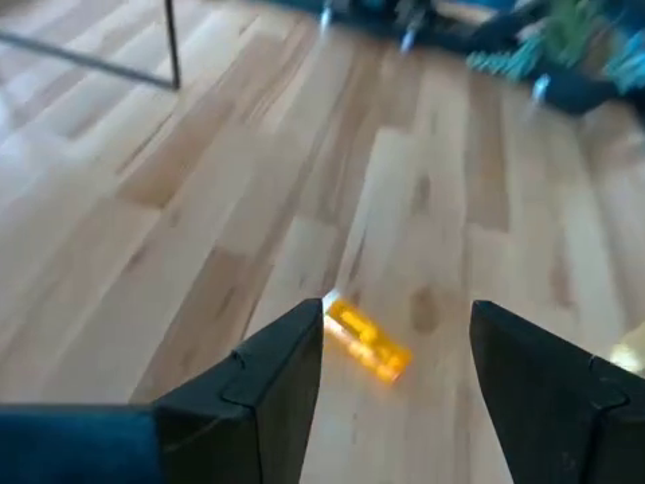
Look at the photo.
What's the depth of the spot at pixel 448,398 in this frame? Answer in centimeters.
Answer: 25.8 cm
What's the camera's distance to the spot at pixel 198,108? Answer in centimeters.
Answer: 40.9 cm
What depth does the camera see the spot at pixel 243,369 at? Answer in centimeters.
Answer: 7.0 cm
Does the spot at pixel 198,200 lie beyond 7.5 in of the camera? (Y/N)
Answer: Y
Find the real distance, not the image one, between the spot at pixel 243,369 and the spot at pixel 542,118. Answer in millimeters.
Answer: 520 mm
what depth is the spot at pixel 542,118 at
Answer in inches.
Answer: 19.1 in
